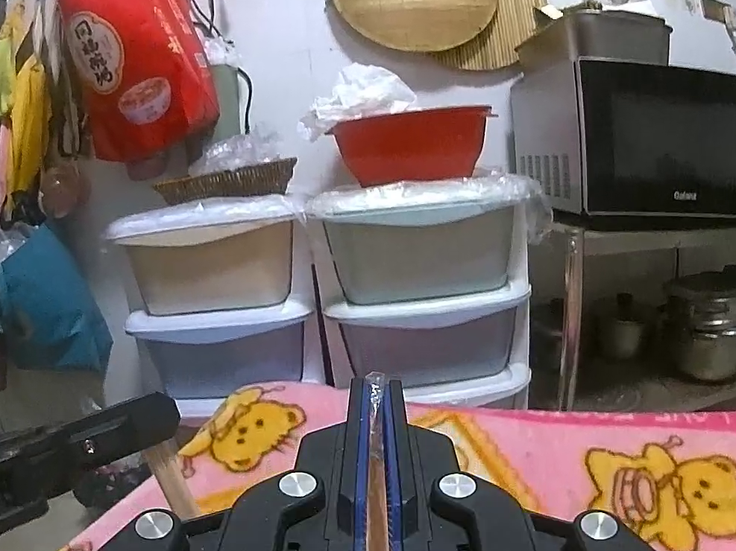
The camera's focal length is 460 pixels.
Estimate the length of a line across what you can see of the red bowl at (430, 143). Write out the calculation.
True span ≈ 24.0 cm
Opposite edges: (341, 152), (483, 139)
Apparent span = √((483 − 341)² + (152 − 139)²) = 143 px
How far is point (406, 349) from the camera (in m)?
0.76
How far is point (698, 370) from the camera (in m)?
0.80
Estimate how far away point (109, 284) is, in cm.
100.7
